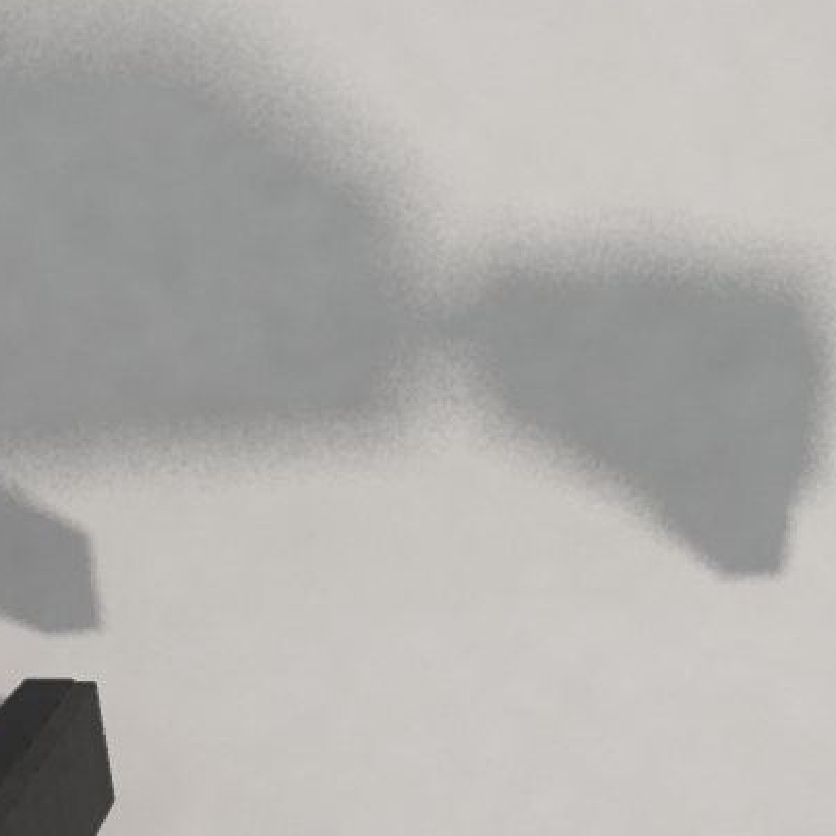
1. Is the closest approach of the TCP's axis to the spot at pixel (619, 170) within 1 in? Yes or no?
no
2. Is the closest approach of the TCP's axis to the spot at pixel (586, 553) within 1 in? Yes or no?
yes
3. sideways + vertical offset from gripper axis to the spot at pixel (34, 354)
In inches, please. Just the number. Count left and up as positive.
(+2.0, +1.4)
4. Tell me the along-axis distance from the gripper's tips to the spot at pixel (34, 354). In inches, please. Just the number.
0.6
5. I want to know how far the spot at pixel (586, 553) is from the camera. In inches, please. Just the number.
4.5
